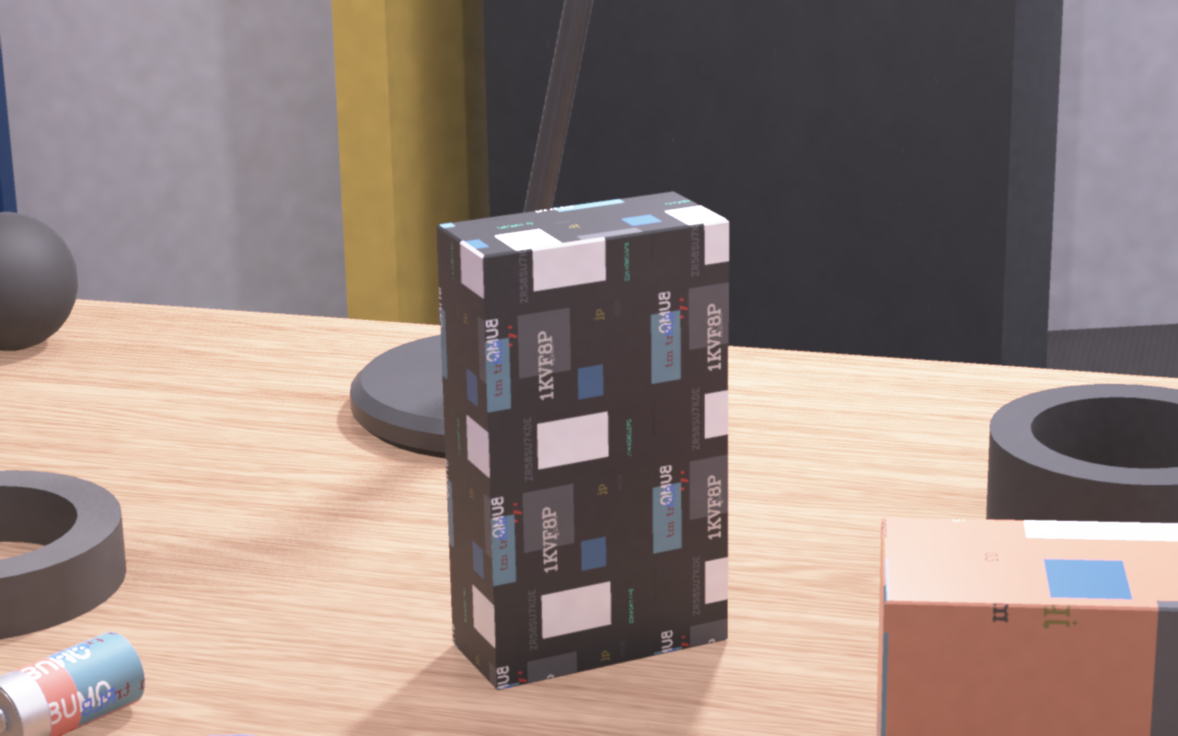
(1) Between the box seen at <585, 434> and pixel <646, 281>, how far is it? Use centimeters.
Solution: 5.6 cm
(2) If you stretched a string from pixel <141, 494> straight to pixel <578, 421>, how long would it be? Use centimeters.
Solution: 26.7 cm
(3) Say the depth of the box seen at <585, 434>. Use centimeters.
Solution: 84.2 cm
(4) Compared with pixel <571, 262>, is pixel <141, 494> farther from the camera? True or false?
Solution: true
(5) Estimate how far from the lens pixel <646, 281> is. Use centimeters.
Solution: 83.4 cm
